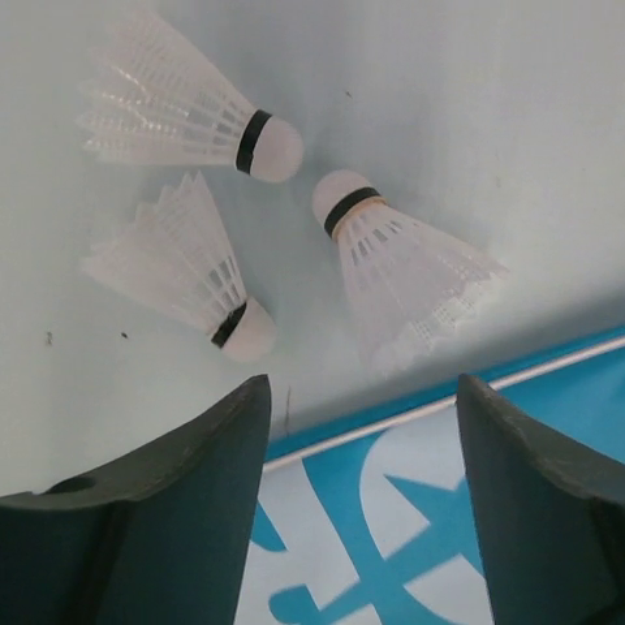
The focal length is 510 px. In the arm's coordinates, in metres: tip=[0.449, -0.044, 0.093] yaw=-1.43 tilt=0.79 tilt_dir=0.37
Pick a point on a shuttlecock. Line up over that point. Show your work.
Shuttlecock: at (166, 110)
Spot straight below the gripper: (403, 338)
Gap right in the picture ≈ -0.097 m
Gap up in the picture ≈ 0.098 m
Picture right, in the arm's axes = (cos(yaw), sin(yaw)) = (cos(-1.43), sin(-1.43)) = (0.140, -0.990)
Picture up, in the arm's axes = (-sin(yaw), cos(yaw)) = (0.990, 0.140)
Move = gap right · picture right + gap up · picture up = -0.097 · (0.140, -0.990) + 0.098 · (0.990, 0.140) = (0.083, 0.110) m
Goal = tip + move = (0.449, -0.044) + (0.083, 0.110) = (0.532, 0.066) m
Distance to move = √(0.083² + 0.110²) = 0.138 m
Lined up before the move (within 0.02 m)? 0.138 ≥ 0.02, so no
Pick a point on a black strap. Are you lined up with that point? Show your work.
Black strap: at (258, 120)
Spot straight below the gripper: (403, 338)
Gap right in the picture ≈ -0.056 m
Gap up in the picture ≈ 0.091 m
Picture right, in the arm's axes = (cos(yaw), sin(yaw)) = (cos(-1.43), sin(-1.43)) = (0.140, -0.990)
Picture up, in the arm's axes = (-sin(yaw), cos(yaw)) = (0.990, 0.140)
Move = gap right · picture right + gap up · picture up = -0.056 · (0.140, -0.990) + 0.091 · (0.990, 0.140) = (0.082, 0.068) m
Goal = tip + move = (0.449, -0.044) + (0.082, 0.068) = (0.531, 0.024) m
Distance to move = √(0.082² + 0.068²) = 0.107 m
Lined up (within 0.02 m)? 0.107 ≥ 0.02, so no
